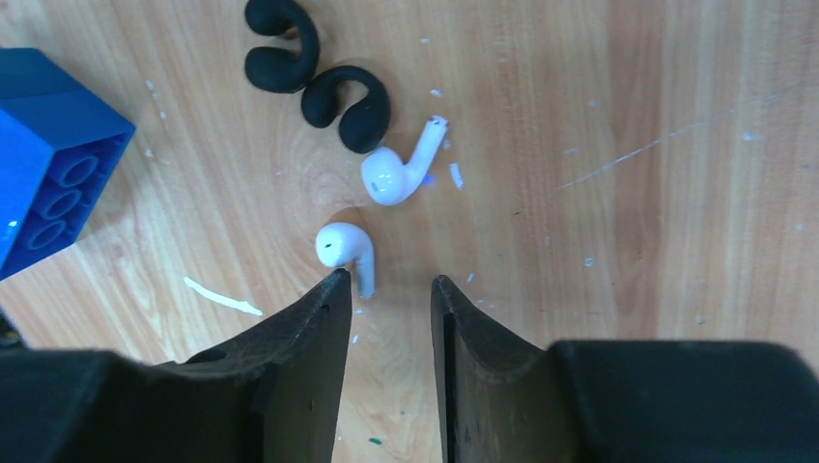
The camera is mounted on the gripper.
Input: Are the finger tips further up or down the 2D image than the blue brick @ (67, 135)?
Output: Down
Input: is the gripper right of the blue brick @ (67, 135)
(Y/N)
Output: Y
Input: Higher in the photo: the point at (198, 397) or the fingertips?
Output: The fingertips
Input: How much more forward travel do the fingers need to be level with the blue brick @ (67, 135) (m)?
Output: Around 0.015 m
